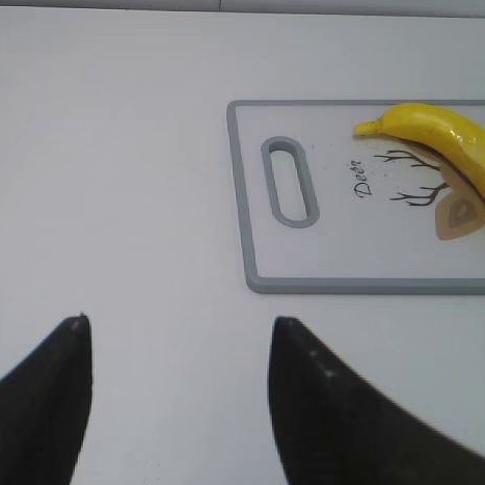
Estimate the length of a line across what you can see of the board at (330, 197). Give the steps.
Real size ≈ 20.9 cm
Edge pixels: (236, 197), (479, 197)
Apparent size = 479 - 236 = 243 px
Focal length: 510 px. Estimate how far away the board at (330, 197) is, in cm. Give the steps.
Distance from the camera = focal length · real size / apparent size = 510 · 20.9 / 243 = 43.9 cm
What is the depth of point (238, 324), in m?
0.370
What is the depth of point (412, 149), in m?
0.485
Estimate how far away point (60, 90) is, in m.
0.550
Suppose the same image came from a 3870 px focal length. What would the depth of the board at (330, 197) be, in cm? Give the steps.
Distance from the camera = focal length · real size / apparent size = 3870 · 20.9 / 243 = 332.9 cm
